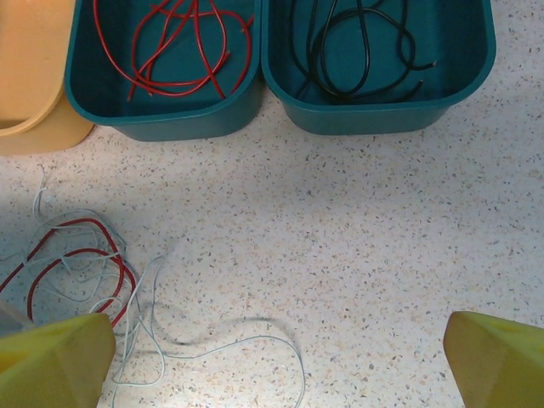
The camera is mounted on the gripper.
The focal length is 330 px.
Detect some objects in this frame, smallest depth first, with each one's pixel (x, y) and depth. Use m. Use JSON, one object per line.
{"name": "orange plastic bin", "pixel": [36, 116], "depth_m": 0.266}
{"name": "teal plastic bin", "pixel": [459, 36], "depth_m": 0.266}
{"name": "teal plastic bin", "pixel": [94, 88], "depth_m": 0.296}
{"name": "black wire", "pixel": [316, 73], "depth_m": 0.304}
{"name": "red wire", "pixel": [142, 80], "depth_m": 0.330}

